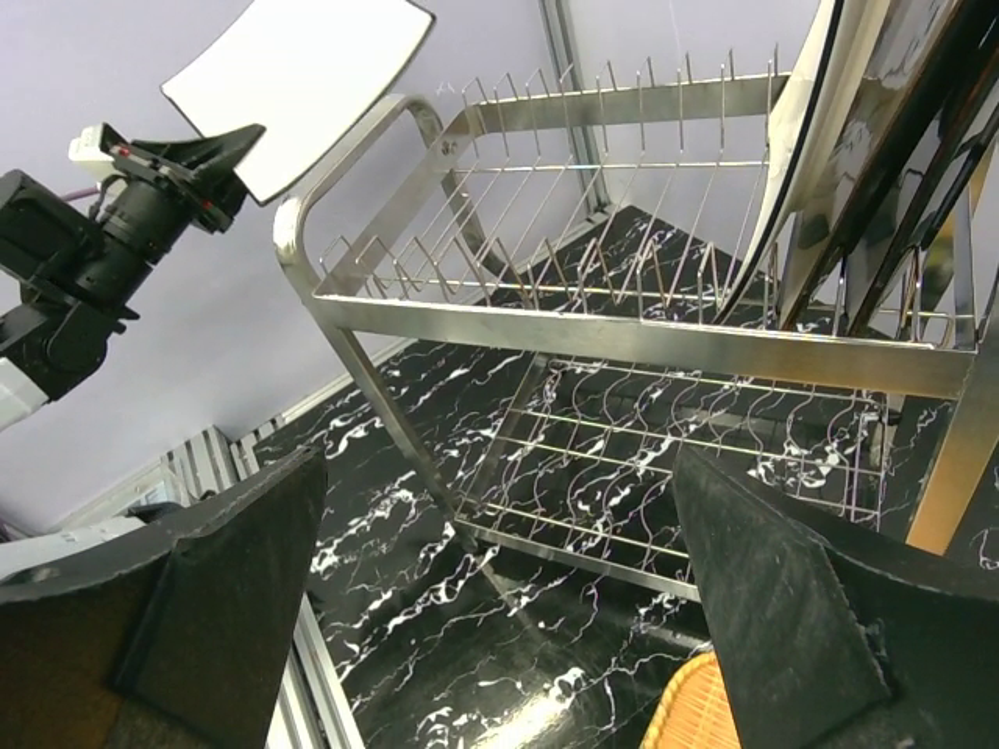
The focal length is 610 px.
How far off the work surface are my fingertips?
The drop is 0.460 m.
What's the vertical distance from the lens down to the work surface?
The camera is at 0.577 m.
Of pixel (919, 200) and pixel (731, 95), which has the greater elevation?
It's pixel (919, 200).
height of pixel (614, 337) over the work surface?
Its height is 0.355 m.
